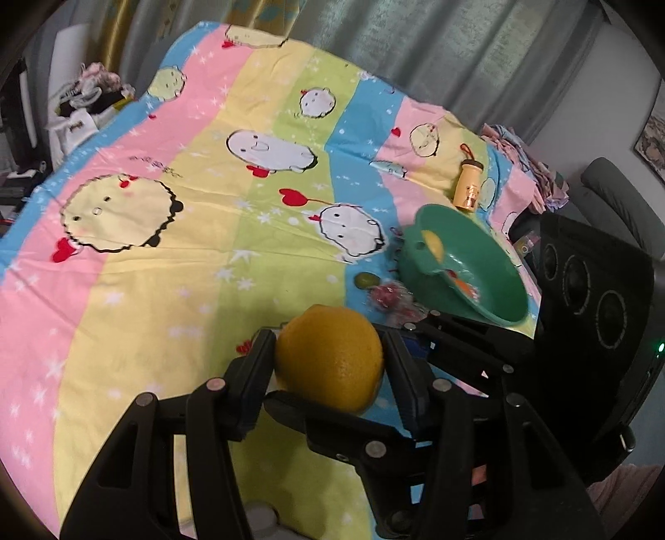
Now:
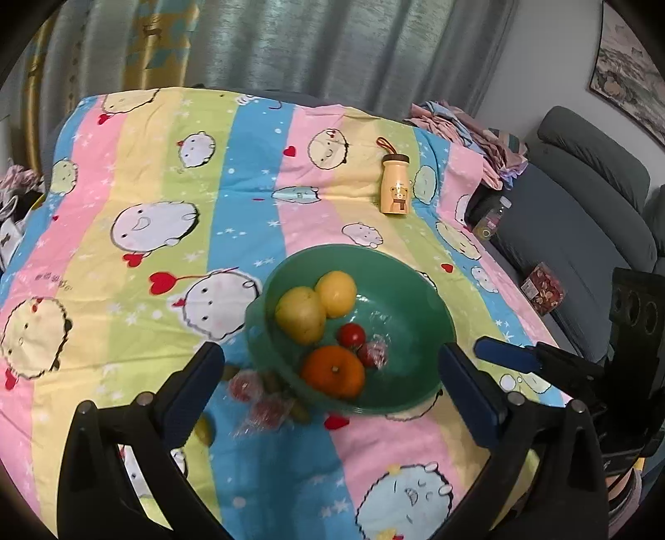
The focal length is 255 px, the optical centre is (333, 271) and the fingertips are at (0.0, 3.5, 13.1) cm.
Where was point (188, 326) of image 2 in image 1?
[326, 238]
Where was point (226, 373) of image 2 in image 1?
[366, 283]
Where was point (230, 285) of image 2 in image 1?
[358, 218]
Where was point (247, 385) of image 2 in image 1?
[394, 292]
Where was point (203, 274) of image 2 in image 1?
[332, 202]
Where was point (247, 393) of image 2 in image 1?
[394, 298]
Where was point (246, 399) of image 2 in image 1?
[391, 303]
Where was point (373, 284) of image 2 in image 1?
[466, 249]
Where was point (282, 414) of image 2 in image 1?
[419, 319]
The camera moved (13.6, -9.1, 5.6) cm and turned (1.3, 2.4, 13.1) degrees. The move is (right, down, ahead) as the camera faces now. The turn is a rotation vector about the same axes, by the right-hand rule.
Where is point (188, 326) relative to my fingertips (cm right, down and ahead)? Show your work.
Same point in image 1: (326, 238)
Lens distortion: too large to triangulate
Estimated depth ≈ 25.2 cm
Right of the camera ≈ -16.6 cm
Down from the camera ≈ 6.3 cm
From the fingertips = (right, down, depth) − fingertips = (-16.6, 6.3, 25.2) − (0.0, 3.5, 13.1) = (-16.6, 2.8, 12.1) cm
Between the fingers? no
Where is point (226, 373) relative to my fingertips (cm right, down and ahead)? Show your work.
Same point in image 1: (366, 283)
Lens distortion: too large to triangulate
Estimated depth ≈ 22.1 cm
Right of the camera ≈ -10.5 cm
Down from the camera ≈ 10.1 cm
From the fingertips = (right, down, depth) − fingertips = (-10.5, 10.1, 22.1) − (0.0, 3.5, 13.1) = (-10.5, 6.6, 9.0) cm
Between the fingers? no
